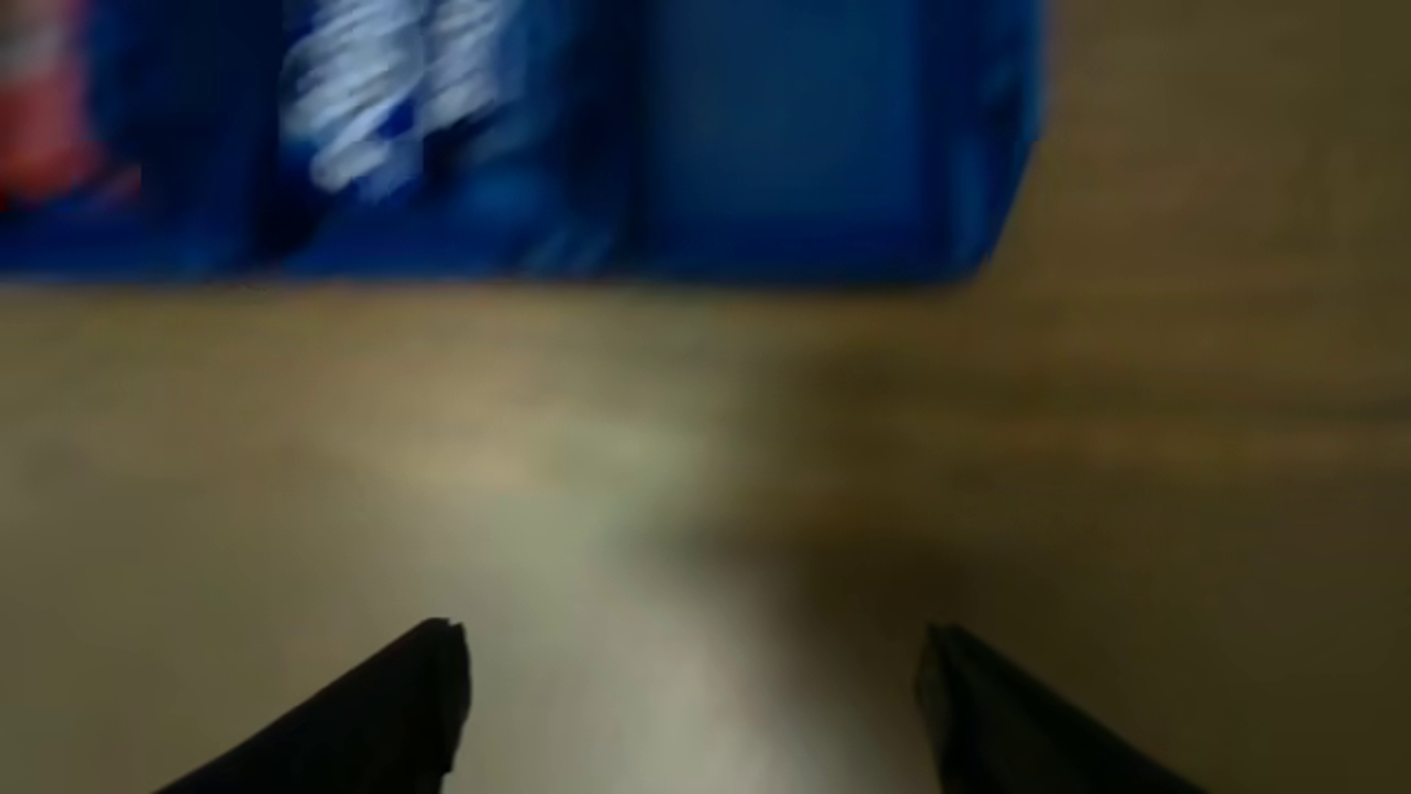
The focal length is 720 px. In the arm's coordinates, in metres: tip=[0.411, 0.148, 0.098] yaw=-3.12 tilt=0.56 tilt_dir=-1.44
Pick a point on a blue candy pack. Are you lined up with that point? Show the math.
Blue candy pack: pixel (135, 78)
Where the gripper would land: (732, 533)
Error right in the image ≈ -0.134 m
Error up in the image ≈ 0.105 m
Image right, in the arm's axes = (cos(yaw), sin(yaw)) = (cos(-3.12), sin(-3.12)) = (-1.000, -0.022)
Image up, in the arm's axes = (-sin(yaw), cos(yaw)) = (0.022, -1.000)
Move = error right · image right + error up · image up = -0.134 · (-1.000, -0.022) + 0.105 · (0.022, -1.000) = (0.136, -0.102) m
New position = tip + move = (0.411, 0.148) + (0.136, -0.102) = (0.547, 0.046) m
Distance to move = √(0.136² + (-0.102)²) = 0.170 m
Lined up (within 0.02 m)? 0.170 ≥ 0.02, so no
